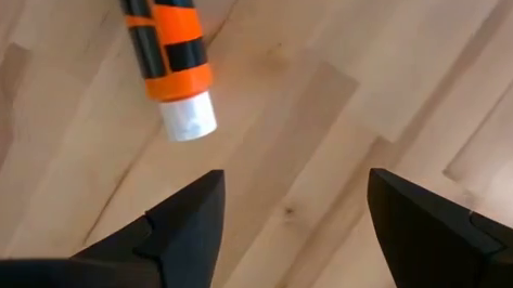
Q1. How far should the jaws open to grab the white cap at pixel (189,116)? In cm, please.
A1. 2.7 centimetres

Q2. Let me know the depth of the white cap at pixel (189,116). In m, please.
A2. 0.179 metres

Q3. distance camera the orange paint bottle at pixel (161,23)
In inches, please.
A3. 6.3 inches

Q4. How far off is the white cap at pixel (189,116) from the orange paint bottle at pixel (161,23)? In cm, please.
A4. 4.7 centimetres

